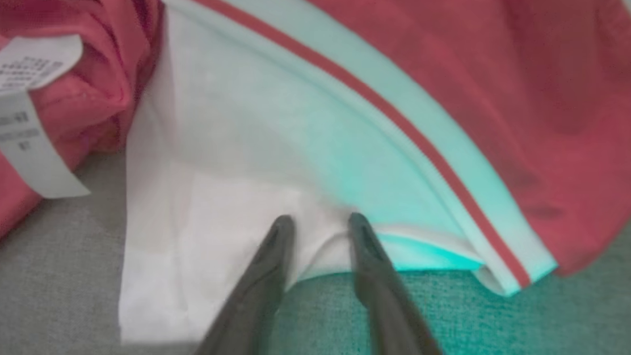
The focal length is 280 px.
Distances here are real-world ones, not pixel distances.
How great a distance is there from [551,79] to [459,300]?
0.246 ft

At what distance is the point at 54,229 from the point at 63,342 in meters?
0.050

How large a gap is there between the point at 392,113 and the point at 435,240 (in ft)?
0.154

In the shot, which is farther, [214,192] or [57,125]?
[214,192]

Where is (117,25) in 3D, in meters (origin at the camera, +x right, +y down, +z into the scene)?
(-0.064, -0.049, 0.092)

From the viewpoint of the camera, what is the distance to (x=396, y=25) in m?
0.083

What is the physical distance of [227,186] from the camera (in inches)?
4.60

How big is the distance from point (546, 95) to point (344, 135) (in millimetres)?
64

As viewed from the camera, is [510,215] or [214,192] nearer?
[510,215]

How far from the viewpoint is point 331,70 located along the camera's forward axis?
0.302 feet

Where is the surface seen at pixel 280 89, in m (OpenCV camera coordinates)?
(-0.012, -0.030, 0.098)

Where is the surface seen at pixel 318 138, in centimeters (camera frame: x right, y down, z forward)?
(0.1, -1.4, 10.3)

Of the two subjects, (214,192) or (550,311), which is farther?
(214,192)

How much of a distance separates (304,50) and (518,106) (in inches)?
2.73

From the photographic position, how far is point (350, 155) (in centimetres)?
10.3

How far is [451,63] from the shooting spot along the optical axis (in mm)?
85

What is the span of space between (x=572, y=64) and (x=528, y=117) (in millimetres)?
18

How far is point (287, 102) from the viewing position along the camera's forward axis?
0.100 metres

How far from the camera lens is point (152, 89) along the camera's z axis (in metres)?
0.119

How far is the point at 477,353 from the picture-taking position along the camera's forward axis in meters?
0.083

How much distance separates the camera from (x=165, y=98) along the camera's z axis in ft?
0.373
